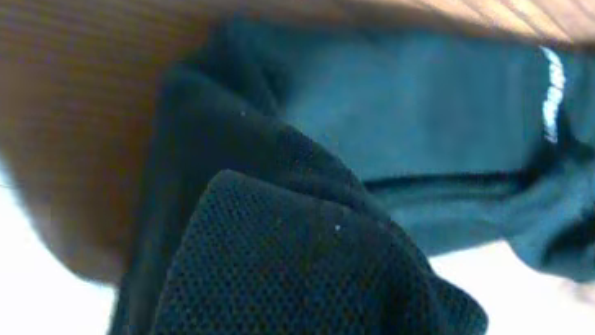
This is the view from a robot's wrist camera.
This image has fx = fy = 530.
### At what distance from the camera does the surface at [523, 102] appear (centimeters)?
29.5

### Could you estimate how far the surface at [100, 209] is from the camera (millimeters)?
189

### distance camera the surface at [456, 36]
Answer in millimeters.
263

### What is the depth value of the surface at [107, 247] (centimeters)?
19.6

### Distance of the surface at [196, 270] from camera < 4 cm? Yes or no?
No

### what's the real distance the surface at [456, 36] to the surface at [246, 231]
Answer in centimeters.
21.8

